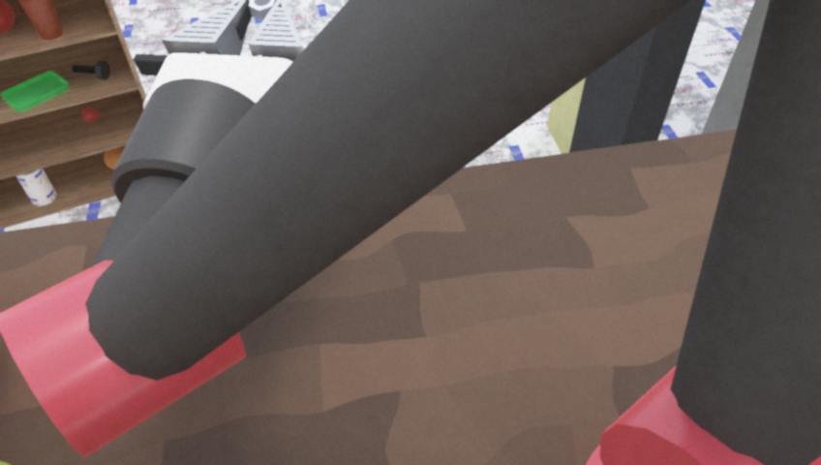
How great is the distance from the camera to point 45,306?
26.0 cm

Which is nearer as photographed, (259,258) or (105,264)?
(259,258)

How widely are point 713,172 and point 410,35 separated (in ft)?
1.470

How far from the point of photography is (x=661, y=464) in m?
0.236

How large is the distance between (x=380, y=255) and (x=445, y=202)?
0.234ft

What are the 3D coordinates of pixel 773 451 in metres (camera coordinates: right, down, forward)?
(0.118, 0.072, 0.213)

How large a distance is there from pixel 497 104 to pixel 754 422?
0.139m

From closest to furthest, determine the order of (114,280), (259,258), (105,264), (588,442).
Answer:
(259,258) < (114,280) < (105,264) < (588,442)

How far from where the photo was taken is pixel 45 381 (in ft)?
0.803

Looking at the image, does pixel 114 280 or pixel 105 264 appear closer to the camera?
pixel 114 280

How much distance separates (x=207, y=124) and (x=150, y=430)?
0.188 meters

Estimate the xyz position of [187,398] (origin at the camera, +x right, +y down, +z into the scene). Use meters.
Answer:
(-0.135, 0.100, 0.394)

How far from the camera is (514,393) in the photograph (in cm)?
39.3

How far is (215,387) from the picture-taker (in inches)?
15.68

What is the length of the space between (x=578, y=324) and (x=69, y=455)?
1.036 ft

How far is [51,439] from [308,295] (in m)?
0.171

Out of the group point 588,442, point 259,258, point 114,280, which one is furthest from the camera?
point 588,442

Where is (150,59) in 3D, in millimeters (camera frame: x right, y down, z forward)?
(-152, -101, 382)

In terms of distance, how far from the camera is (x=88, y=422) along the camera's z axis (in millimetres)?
255

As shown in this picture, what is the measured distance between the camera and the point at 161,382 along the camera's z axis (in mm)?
269

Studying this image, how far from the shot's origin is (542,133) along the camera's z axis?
204.1 cm

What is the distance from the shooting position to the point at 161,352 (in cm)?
24.4

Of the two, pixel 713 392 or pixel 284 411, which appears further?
pixel 284 411
